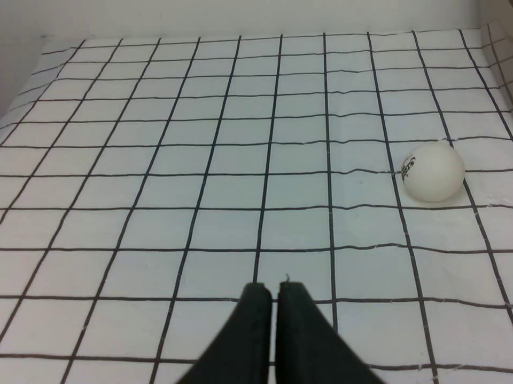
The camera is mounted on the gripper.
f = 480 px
Input: Determine the physical width of the logo ball. I need it in centimeters.
Output: 4.0 cm
Input: Work out how far the logo ball is from the camera's viewpoint. I need it in centimeters.
Output: 31.3 cm
